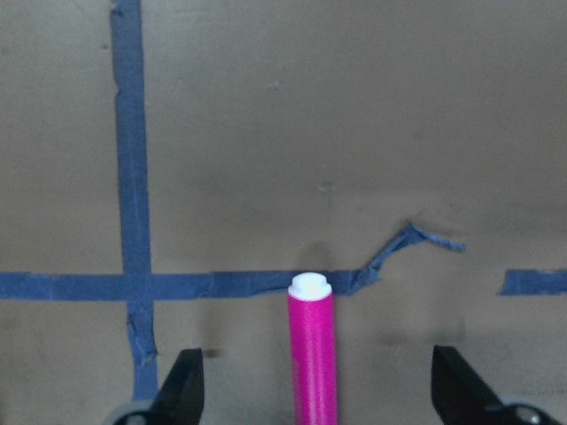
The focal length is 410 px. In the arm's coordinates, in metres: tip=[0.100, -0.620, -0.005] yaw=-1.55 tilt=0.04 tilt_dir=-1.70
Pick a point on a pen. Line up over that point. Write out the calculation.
Pen: at (311, 355)
Spot straight below the gripper: (316, 363)
Error right in the picture: about -0.004 m
Error up in the picture: about 0.010 m
Picture right, in the arm's axes = (cos(yaw), sin(yaw)) = (cos(-1.55), sin(-1.55)) = (0.021, -1.000)
Picture up, in the arm's axes = (-sin(yaw), cos(yaw)) = (1.000, 0.021)
Move = error right * picture right + error up * picture up = -0.004 * (0.021, -1.000) + 0.010 * (1.000, 0.021) = (0.010, 0.004) m
New position = tip + move = (0.100, -0.620) + (0.010, 0.004) = (0.110, -0.616) m
Distance to move = sqrt(0.010^2 + 0.004^2) = 0.011 m
Already lined up (within 0.02 m)? 0.011 < 0.02, so yes
